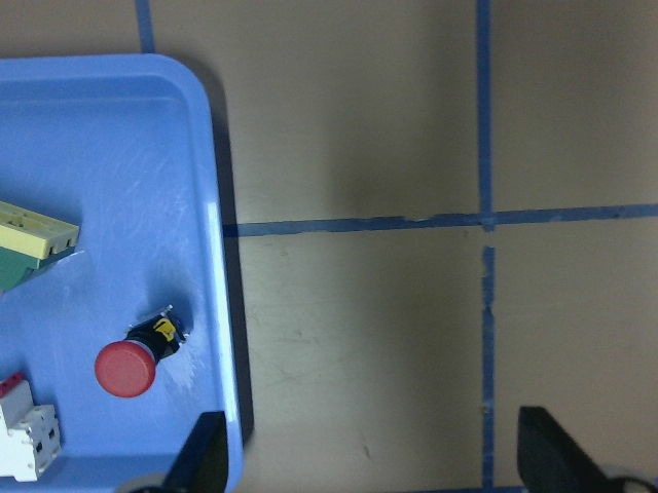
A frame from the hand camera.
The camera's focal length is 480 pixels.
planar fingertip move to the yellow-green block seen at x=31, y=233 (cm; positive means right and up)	[-21.3, 5.0]
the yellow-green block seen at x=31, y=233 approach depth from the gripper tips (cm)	16.3
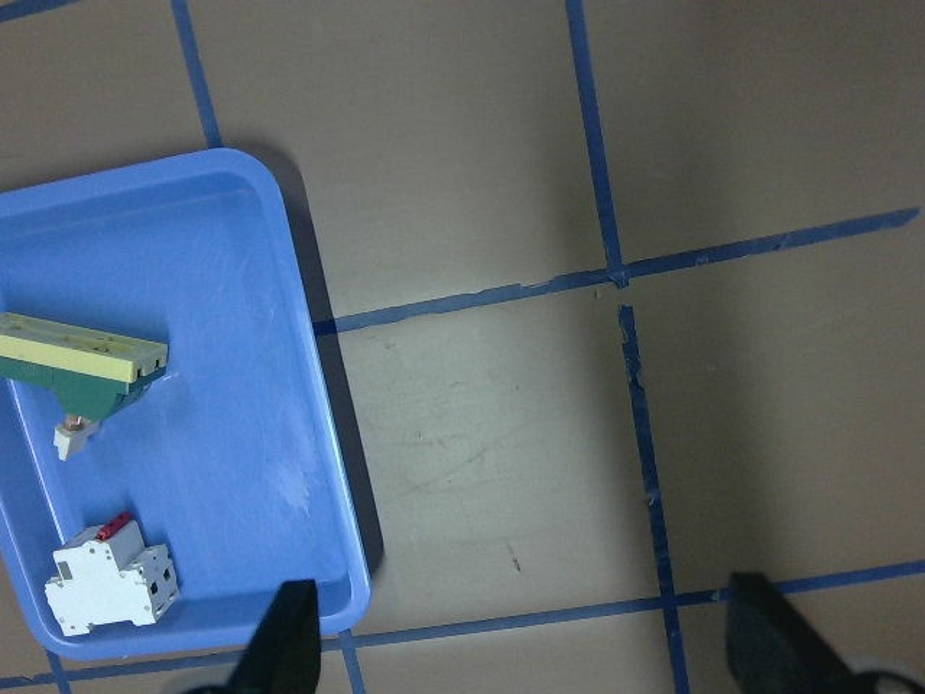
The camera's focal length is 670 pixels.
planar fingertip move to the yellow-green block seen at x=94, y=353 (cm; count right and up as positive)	[-24.8, 2.7]
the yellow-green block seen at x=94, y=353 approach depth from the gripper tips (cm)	26.7
